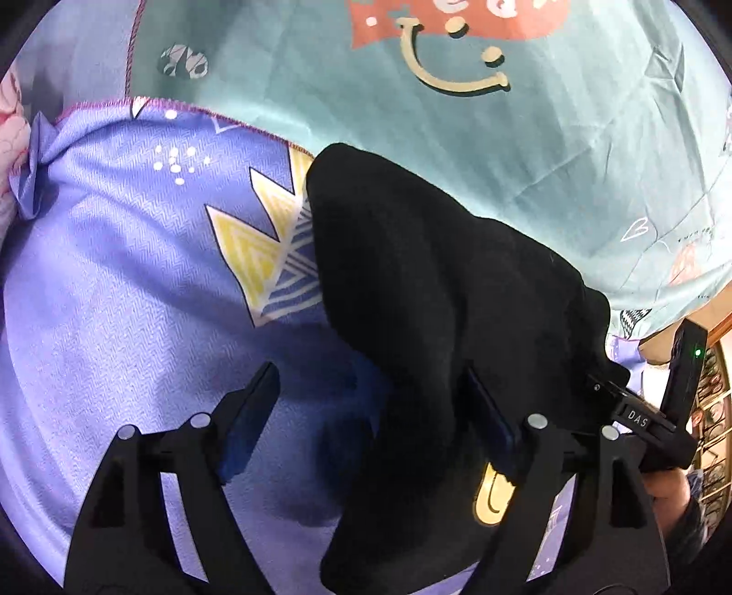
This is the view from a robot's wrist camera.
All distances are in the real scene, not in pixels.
Measured point to point, pixel (x=559, y=227) and pixel (x=323, y=122) are 26cm apart.
Pixel (x=559, y=227) is more remote from the camera than pixel (x=329, y=137) by 3cm.
The straight-line distance between pixel (x=443, y=182) and pixel (x=329, y=137) is 11cm.
Relative to the camera, pixel (x=389, y=64) sits at a depth of 15cm.
Depth comparison of pixel (x=553, y=235) and pixel (x=323, y=122): the farther is pixel (x=553, y=235).
